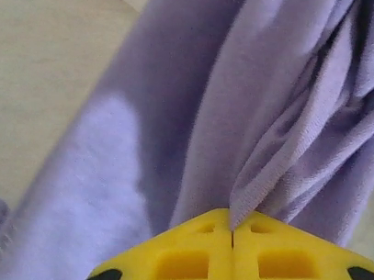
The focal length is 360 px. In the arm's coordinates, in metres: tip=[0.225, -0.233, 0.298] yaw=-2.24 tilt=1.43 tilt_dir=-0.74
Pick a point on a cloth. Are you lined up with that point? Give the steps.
Cloth: at (309, 56)
Going straight down, the gripper lands at: (233, 230)
Offset right in the picture: about 0.003 m
Offset up in the picture: about 0.022 m
Picture right, in the arm's axes = (cos(yaw), sin(yaw)) = (cos(-2.24), sin(-2.24)) = (-0.620, -0.784)
Picture up, in the arm's axes = (-sin(yaw), cos(yaw)) = (0.784, -0.620)
Move = offset right * picture right + offset up * picture up = 0.003 * (-0.620, -0.784) + 0.022 * (0.784, -0.620) = (0.015, -0.016) m
New position = tip + move = (0.225, -0.233) + (0.015, -0.016) = (0.240, -0.249) m
Distance to move = sqrt(0.015^2 + (-0.016)^2) = 0.022 m
Lined up (within 0.02 m)? 0.022 >= 0.02, so no
